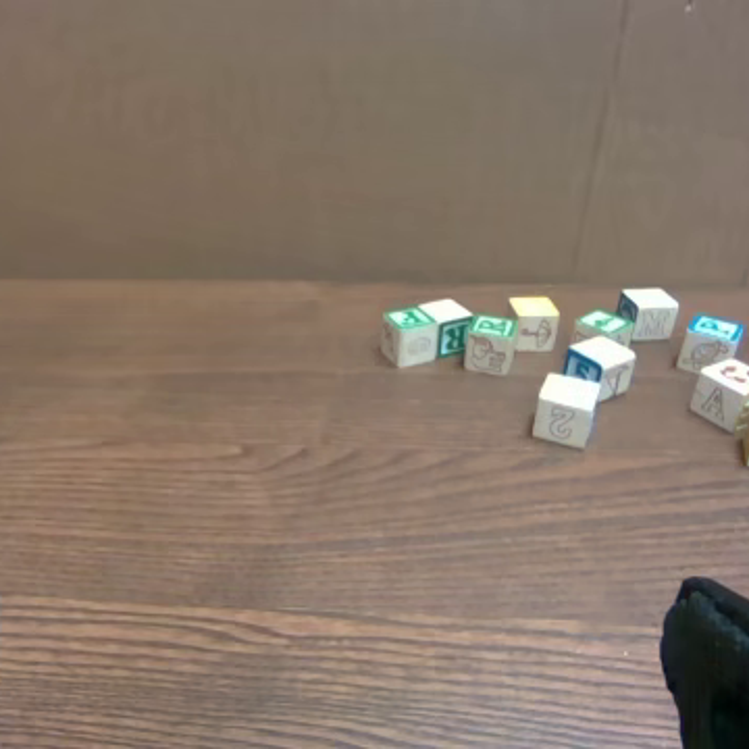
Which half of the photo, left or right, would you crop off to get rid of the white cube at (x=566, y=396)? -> right
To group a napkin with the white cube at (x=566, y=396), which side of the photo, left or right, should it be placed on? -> right
